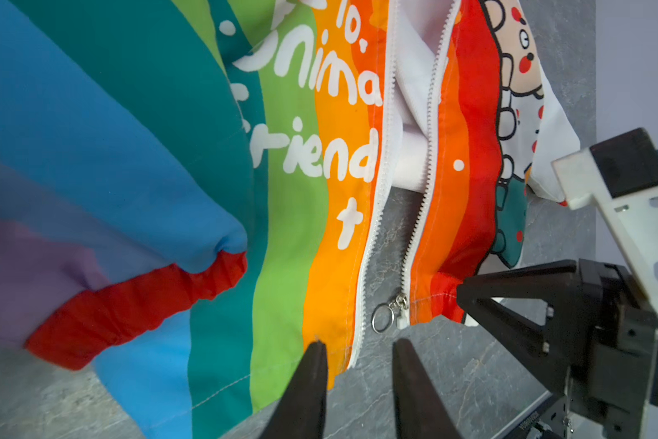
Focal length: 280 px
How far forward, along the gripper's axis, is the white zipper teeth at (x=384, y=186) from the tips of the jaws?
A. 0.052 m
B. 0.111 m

B.

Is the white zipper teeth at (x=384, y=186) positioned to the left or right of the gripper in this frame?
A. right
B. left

A.

